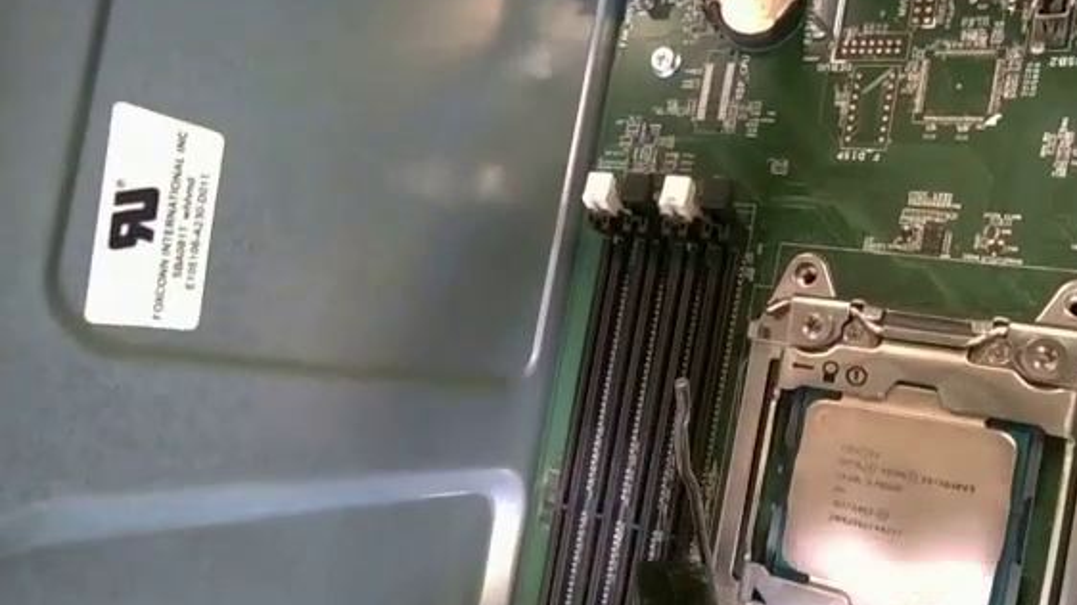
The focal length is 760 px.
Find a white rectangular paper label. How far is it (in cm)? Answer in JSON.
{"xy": [163, 159], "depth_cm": 10.6}
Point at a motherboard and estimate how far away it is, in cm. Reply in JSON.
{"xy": [961, 163], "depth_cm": 16.3}
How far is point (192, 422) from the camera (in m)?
0.12
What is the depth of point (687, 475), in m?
0.18
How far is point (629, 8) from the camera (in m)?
0.20
